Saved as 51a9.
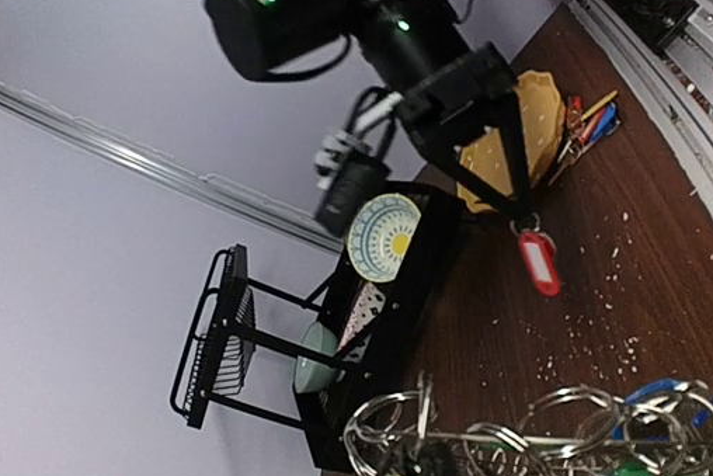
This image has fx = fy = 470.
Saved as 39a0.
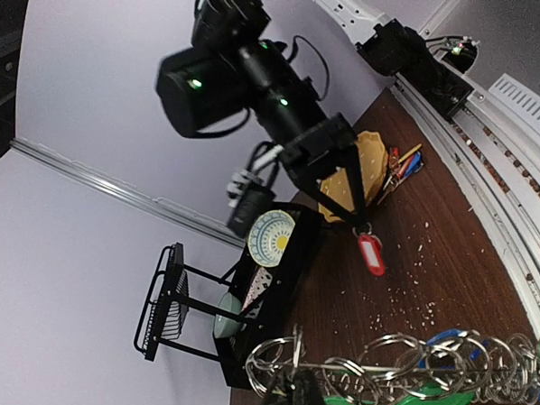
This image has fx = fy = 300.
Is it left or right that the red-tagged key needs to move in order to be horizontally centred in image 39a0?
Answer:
Left.
